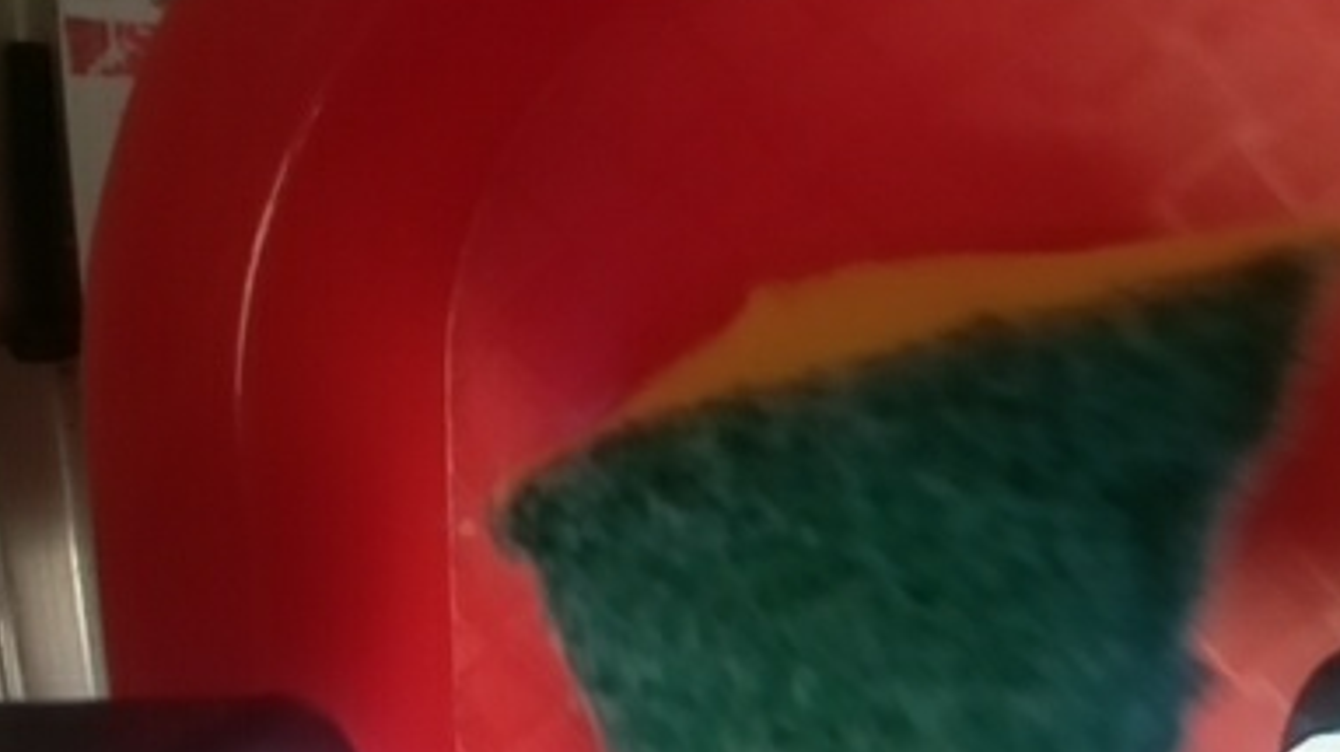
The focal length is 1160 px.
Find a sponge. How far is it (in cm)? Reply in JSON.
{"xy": [872, 568], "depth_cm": 5.5}
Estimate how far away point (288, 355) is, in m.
0.072
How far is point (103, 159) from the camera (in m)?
0.072
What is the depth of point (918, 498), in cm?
5.4
